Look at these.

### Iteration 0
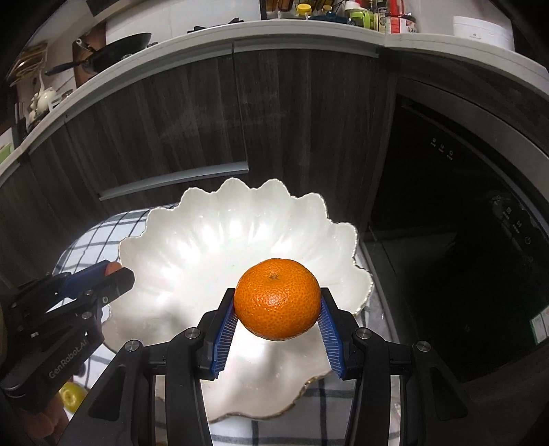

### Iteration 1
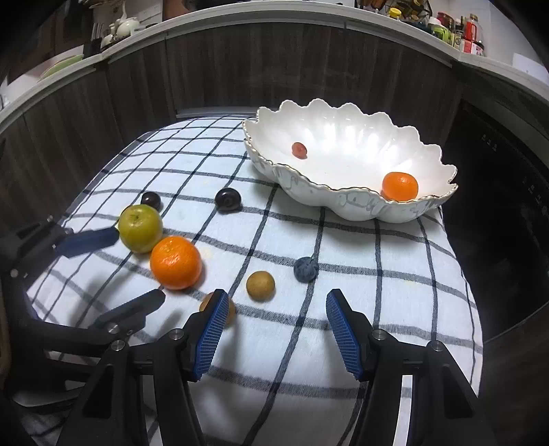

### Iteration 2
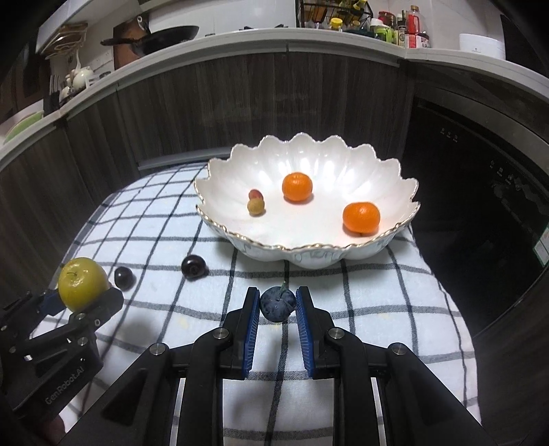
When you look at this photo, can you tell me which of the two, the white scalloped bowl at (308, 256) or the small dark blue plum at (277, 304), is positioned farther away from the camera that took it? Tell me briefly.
That would be the white scalloped bowl.
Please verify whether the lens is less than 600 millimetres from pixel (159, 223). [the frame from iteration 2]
Yes
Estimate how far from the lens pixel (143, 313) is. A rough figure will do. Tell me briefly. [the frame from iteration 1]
It's roughly 105 millimetres from the lens.
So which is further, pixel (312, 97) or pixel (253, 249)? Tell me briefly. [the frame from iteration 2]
That would be pixel (312, 97).
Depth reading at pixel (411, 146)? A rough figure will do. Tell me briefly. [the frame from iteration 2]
I'd say 547 millimetres.
